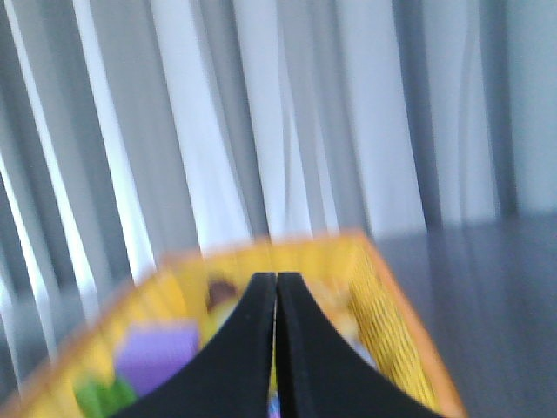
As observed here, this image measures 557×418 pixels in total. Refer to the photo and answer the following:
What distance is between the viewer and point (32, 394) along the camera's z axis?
299 mm

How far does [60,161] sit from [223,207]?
0.971 ft

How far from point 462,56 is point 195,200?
0.51m

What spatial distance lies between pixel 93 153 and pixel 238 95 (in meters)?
0.28

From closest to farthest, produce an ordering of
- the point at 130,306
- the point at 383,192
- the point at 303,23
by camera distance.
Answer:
the point at 130,306
the point at 303,23
the point at 383,192

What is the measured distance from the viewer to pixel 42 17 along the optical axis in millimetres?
730

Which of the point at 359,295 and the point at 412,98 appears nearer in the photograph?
the point at 359,295

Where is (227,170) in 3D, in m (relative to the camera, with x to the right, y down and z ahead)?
(-0.085, -0.050, 0.752)

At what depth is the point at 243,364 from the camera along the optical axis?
7.0cm

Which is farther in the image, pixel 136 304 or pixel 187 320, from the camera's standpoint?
pixel 187 320

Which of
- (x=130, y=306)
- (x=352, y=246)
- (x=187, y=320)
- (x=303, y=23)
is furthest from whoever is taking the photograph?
(x=303, y=23)

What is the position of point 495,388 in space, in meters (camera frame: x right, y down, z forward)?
(0.171, 0.147, 0.336)

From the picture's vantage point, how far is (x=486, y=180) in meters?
0.75

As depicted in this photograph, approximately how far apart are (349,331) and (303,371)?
1.211ft

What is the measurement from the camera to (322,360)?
7.2cm

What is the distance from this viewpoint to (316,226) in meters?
0.78

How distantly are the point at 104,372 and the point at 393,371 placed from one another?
0.793 feet

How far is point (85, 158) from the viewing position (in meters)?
0.78

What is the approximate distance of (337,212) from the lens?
776 millimetres

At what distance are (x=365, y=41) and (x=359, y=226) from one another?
0.32 meters

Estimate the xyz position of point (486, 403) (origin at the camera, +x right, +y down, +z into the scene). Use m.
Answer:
(0.158, 0.153, 0.323)

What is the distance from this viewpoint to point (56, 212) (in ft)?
2.61

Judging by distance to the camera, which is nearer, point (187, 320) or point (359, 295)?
point (359, 295)
